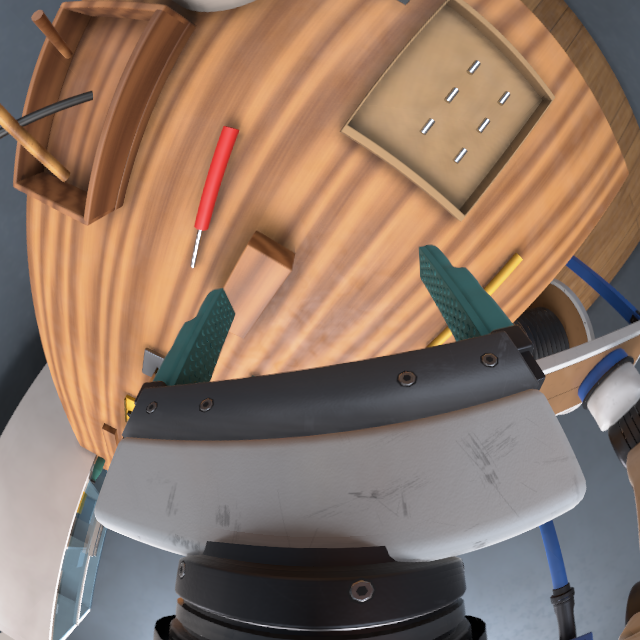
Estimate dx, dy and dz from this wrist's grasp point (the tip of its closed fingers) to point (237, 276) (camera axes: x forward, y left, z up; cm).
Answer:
(16.4, 9.8, 3.0)

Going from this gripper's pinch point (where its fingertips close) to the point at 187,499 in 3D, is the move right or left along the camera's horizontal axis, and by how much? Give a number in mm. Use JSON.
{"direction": "left", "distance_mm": 28}

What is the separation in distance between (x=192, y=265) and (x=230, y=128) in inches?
7.34

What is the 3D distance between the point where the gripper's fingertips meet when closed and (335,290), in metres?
0.24

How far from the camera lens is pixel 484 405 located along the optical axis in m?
0.05

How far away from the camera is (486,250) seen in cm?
34.2

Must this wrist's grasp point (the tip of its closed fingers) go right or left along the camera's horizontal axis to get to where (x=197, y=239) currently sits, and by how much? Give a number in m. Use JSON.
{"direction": "left", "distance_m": 0.158}

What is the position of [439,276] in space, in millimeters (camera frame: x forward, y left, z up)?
(113, -53, 19)

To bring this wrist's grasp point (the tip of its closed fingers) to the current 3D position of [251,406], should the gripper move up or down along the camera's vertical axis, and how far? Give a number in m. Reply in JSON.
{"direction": "down", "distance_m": 0.042}

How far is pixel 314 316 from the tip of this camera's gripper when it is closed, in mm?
263

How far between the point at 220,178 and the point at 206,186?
0.062ft

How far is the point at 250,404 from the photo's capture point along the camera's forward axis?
0.06 meters

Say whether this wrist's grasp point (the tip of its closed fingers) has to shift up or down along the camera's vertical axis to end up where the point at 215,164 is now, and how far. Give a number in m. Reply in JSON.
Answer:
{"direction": "up", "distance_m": 0.153}

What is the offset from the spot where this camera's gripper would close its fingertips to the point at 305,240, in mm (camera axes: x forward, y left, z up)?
(190, 19, 79)

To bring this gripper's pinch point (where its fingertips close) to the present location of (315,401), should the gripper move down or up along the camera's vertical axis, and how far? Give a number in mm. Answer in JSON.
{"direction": "down", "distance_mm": 40}

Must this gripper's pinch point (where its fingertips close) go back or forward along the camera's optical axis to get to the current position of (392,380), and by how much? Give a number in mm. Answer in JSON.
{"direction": "back", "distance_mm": 92}

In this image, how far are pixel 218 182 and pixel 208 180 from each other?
0.01m

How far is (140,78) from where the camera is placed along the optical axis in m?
0.16

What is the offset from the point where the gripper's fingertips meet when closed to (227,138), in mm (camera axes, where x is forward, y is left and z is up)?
(93, 101, 175)

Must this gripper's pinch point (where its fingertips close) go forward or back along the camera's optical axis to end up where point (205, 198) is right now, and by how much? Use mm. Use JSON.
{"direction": "forward", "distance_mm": 134}
